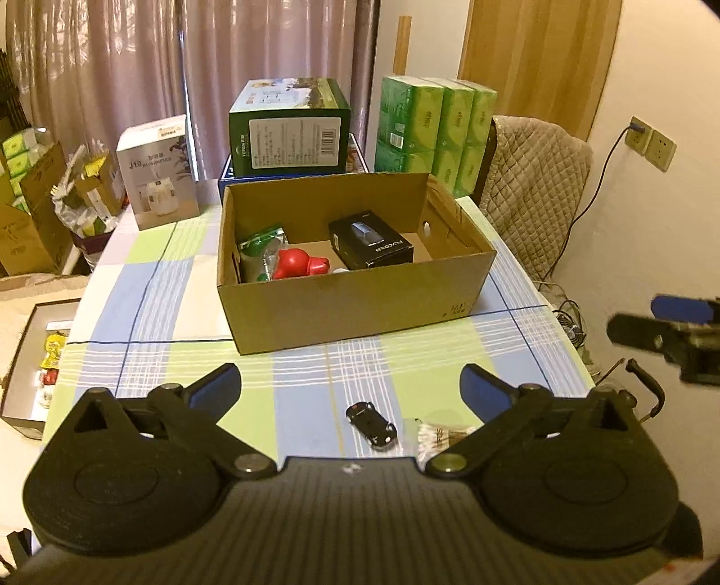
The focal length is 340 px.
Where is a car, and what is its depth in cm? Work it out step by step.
Pixel: (381, 433)
Edge pixels: (361, 434), (382, 415)
Apparent size = sqrt((382 - 361)^2 + (434 - 415)^2) = 28 px
Actual size: about 3.0 cm
Depth = focal length * actual size / apparent size = 340 * 3.0 / 28 = 36.4 cm
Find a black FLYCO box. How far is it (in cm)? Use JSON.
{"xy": [361, 238], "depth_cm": 49.6}
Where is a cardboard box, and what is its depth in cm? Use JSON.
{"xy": [271, 315], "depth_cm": 37.0}
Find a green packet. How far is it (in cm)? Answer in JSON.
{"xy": [258, 250], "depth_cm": 50.7}
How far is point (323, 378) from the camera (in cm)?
40.5
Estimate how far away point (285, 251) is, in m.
0.422
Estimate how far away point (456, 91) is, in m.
0.529
